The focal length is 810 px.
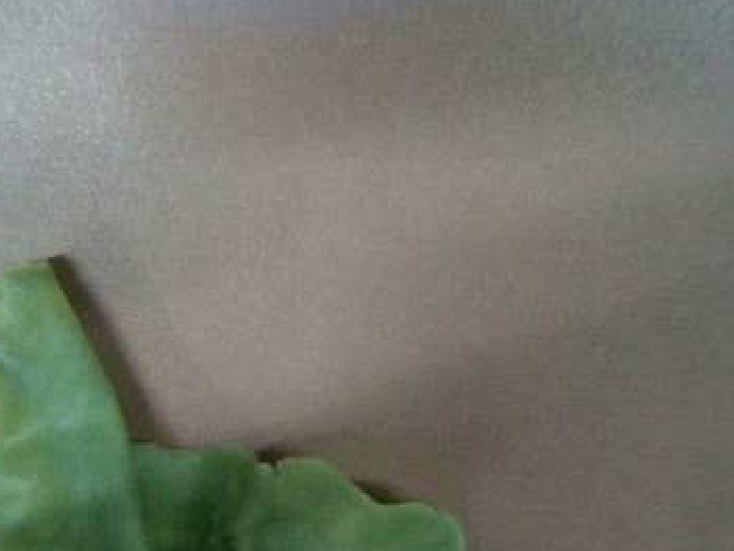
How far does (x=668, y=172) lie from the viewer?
0.459 ft

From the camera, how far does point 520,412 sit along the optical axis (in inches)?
5.89

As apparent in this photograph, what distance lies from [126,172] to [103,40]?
2.1cm

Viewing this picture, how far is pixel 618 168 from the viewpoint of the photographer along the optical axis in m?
0.139

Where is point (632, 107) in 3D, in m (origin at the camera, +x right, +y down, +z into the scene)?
(0.044, -0.027, 0.137)

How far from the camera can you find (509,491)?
154mm

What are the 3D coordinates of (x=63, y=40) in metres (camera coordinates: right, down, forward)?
(-0.049, -0.038, 0.132)

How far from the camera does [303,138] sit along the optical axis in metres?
0.137

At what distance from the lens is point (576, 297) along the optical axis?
0.474ft

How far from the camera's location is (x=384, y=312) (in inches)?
5.68

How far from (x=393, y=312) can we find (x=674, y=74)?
0.199 ft

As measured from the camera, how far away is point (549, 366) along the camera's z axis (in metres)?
0.148

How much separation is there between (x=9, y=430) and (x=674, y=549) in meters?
0.129

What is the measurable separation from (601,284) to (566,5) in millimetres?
47
